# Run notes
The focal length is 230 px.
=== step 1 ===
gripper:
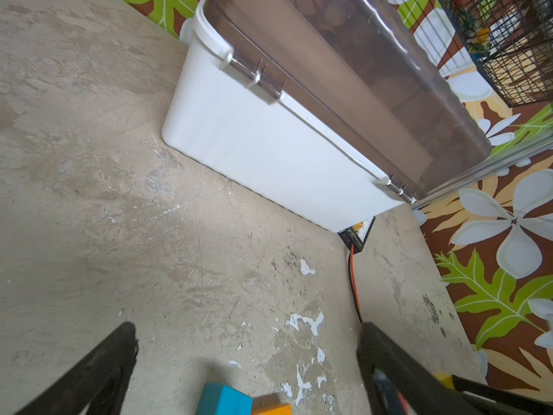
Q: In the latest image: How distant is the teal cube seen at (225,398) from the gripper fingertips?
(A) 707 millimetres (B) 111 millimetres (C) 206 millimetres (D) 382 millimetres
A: (B)
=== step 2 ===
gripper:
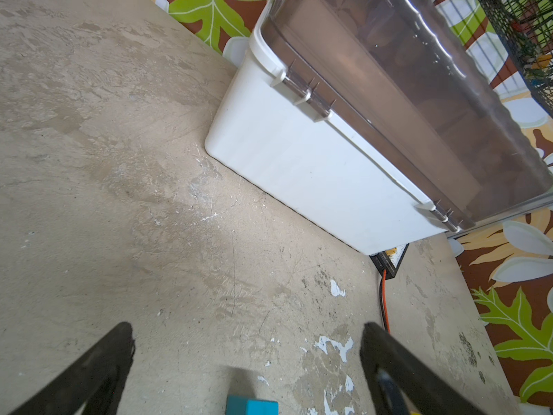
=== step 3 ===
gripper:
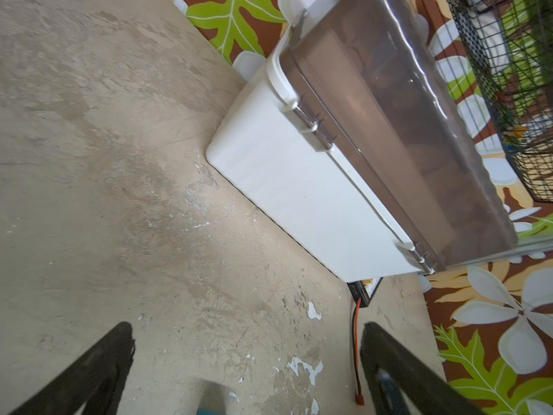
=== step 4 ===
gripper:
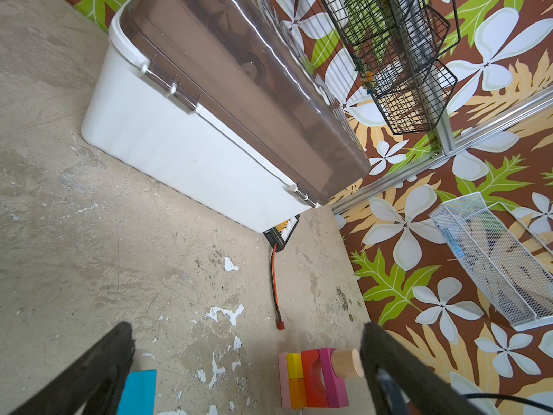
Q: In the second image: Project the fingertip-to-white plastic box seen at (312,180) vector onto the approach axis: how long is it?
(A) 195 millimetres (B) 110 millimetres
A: (A)
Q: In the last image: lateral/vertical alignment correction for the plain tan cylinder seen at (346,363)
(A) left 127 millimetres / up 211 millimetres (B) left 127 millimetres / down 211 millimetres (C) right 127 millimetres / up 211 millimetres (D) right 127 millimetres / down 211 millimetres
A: (D)
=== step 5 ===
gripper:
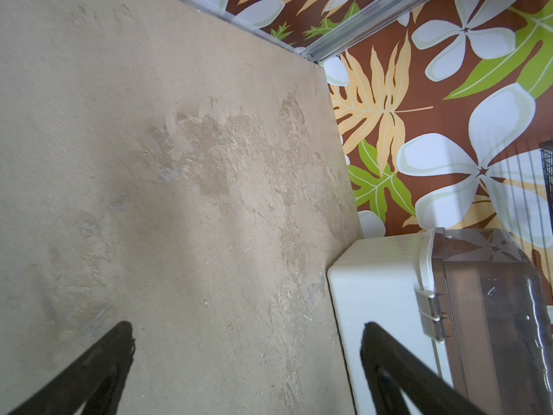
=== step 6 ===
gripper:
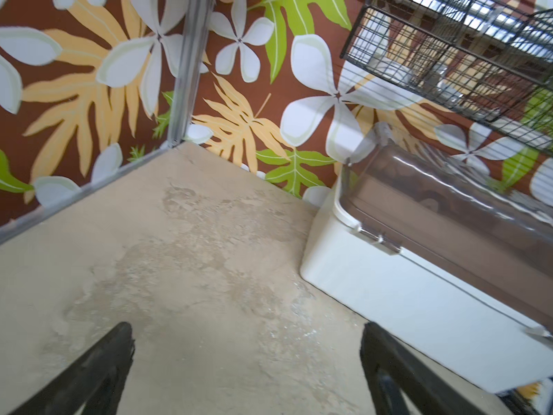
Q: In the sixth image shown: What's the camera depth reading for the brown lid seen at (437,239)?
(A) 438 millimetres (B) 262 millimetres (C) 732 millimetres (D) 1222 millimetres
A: (B)
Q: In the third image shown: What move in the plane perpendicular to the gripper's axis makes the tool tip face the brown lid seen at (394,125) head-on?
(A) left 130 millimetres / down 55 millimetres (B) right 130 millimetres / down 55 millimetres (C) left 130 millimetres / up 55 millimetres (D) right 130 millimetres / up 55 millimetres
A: (D)
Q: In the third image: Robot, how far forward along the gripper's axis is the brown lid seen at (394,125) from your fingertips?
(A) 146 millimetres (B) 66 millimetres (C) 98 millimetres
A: (A)
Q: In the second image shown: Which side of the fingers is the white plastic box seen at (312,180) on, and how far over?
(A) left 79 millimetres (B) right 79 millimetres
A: (B)
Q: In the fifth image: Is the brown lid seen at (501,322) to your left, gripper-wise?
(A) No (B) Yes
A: (A)
